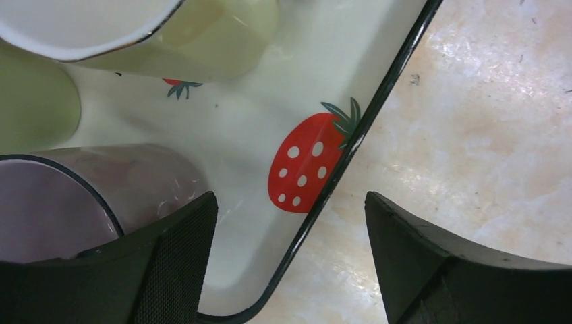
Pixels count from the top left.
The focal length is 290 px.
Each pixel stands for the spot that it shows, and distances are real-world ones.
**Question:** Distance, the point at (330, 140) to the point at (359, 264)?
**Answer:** roughly 3.3 inches

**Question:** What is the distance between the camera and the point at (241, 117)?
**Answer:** roughly 7.3 inches

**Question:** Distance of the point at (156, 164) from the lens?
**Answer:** roughly 6.4 inches

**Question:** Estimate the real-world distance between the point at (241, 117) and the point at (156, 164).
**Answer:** roughly 2.3 inches

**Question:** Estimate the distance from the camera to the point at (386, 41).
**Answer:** roughly 6.6 inches

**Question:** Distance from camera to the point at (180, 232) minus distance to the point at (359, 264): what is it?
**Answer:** roughly -3.6 inches

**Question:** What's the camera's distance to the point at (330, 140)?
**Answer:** roughly 7.0 inches

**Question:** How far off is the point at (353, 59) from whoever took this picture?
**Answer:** roughly 6.7 inches

